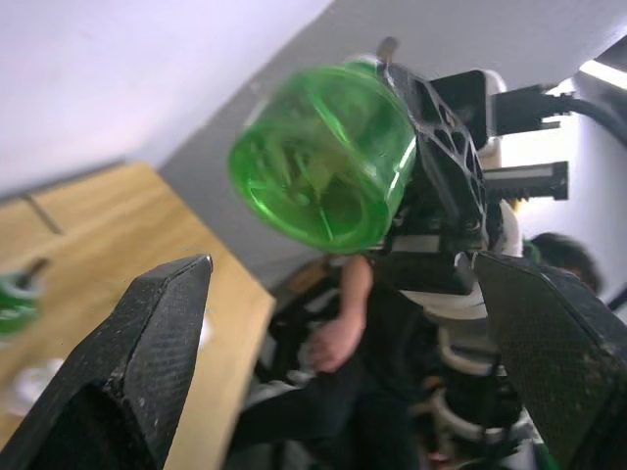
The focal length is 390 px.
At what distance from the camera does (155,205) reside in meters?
0.512

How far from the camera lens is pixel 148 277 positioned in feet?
0.258

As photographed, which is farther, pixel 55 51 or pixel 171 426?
pixel 55 51

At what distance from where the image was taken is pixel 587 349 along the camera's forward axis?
0.063 metres

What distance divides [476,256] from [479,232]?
0.125 ft

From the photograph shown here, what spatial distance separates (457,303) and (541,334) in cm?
10.5

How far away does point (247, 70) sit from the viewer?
63.1cm

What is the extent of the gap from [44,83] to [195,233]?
320 millimetres

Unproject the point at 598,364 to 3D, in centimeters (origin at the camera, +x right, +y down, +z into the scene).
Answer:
(4.4, 2.1, 6.0)

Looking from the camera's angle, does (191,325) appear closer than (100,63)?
Yes

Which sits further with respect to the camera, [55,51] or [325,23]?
[325,23]

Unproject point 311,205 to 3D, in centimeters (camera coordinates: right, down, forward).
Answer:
(-0.1, -0.7, 9.8)

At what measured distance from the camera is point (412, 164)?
0.318 ft

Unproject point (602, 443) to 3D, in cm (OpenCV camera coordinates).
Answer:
(4.6, 3.3, 6.1)

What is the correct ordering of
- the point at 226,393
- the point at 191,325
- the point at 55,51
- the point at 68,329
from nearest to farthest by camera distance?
the point at 191,325 → the point at 55,51 → the point at 68,329 → the point at 226,393

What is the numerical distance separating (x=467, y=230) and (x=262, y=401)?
2.868 feet

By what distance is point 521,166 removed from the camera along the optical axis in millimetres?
151

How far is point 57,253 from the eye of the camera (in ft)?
1.118

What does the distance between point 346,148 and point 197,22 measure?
0.319 metres

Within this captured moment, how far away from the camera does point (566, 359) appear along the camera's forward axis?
0.220ft

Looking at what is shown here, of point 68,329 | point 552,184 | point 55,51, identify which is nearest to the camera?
point 552,184

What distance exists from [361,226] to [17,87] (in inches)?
9.52

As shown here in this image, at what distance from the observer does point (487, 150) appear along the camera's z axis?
17.2 cm
